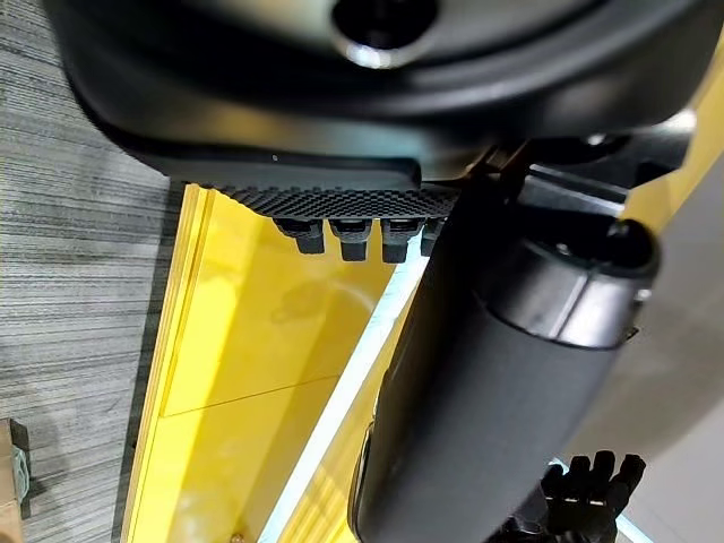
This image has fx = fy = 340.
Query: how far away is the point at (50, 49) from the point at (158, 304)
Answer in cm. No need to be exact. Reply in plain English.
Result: The distance of the point at (158, 304) from the point at (50, 49) is about 47 cm.
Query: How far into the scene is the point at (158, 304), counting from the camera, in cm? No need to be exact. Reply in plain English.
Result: From the lens, the point at (158, 304) is about 75 cm away.
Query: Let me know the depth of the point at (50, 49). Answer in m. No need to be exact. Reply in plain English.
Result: The camera sees the point at (50, 49) at a depth of 0.44 m.
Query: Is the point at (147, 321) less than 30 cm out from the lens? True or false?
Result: false
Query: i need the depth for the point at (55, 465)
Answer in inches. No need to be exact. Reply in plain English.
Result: The point at (55, 465) appears at a camera distance of 32 in.
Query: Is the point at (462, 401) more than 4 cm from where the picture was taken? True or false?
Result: true
